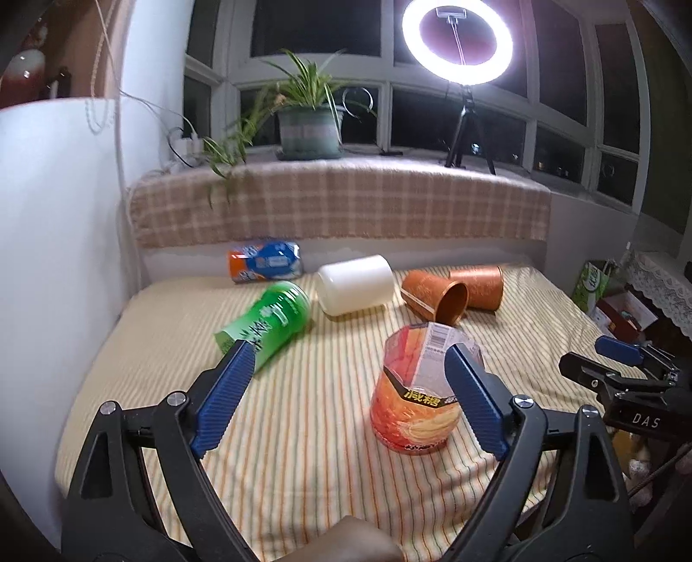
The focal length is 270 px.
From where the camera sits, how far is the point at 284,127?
0.484m

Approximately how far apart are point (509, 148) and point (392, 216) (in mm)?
1272

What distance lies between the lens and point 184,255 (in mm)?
461

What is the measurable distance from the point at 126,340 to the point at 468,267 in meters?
0.667

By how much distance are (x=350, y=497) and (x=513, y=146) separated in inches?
66.40

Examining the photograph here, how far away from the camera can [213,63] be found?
2.499ft

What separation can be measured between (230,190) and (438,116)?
1.114m

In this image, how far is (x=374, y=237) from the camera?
0.495m

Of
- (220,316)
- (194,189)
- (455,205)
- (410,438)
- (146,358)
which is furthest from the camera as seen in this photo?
(455,205)

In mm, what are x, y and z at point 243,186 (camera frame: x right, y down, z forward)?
(-178, -151, 420)

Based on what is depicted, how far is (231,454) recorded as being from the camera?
18.6 cm

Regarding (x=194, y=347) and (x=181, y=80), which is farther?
(x=181, y=80)

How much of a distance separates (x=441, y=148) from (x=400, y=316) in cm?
111.1

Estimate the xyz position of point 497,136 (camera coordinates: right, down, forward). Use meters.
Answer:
(0.833, -0.758, 1.155)

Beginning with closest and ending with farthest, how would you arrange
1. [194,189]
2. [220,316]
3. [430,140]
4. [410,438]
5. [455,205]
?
[410,438] < [220,316] < [194,189] < [455,205] < [430,140]

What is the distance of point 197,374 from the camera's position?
0.871 feet

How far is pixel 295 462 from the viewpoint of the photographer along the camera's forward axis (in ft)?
0.619

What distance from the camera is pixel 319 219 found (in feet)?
1.528

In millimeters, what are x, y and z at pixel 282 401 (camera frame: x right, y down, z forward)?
(-67, 133, 249)

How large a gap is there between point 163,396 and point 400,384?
0.261 m

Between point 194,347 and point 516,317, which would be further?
point 516,317

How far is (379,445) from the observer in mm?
208
